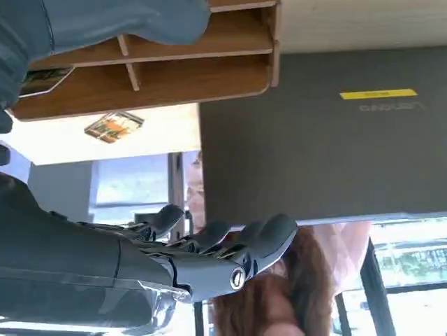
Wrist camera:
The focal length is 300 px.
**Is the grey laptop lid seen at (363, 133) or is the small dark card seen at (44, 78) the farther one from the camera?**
The grey laptop lid

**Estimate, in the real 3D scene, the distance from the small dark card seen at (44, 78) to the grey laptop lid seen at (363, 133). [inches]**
9.6 inches

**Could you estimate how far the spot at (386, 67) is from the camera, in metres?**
0.343 metres

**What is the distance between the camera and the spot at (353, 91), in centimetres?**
30.5 centimetres

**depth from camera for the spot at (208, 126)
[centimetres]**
26.9 centimetres

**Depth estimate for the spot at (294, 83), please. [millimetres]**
322 millimetres

